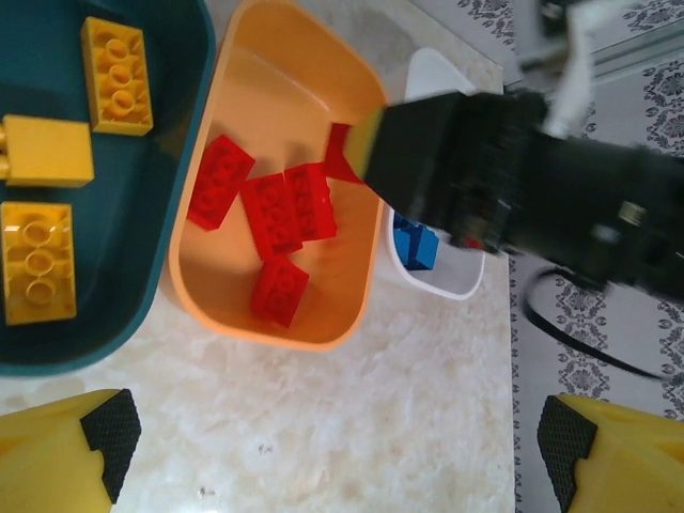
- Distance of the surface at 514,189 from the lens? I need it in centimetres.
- around 17.0 centimeters
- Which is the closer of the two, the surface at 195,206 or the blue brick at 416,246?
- the surface at 195,206
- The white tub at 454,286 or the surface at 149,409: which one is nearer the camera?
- the surface at 149,409
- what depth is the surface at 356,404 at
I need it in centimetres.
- around 41.5 centimeters
